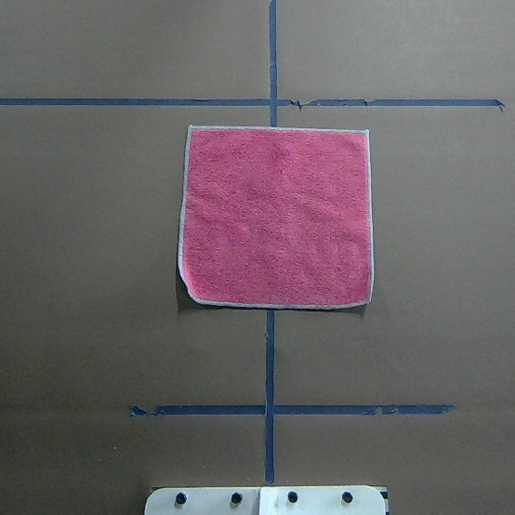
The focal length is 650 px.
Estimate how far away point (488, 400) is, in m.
0.761
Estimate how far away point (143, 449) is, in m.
0.739
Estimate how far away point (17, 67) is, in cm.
91.2
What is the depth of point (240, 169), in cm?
85.8
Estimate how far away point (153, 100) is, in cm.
89.6
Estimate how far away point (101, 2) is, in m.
0.951
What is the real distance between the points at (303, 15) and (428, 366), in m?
0.514
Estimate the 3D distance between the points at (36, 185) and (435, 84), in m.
0.556
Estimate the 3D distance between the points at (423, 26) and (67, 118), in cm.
51.9
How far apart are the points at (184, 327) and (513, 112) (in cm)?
52.5
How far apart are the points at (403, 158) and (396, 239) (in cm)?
11.2
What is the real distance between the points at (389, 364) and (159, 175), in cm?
37.8
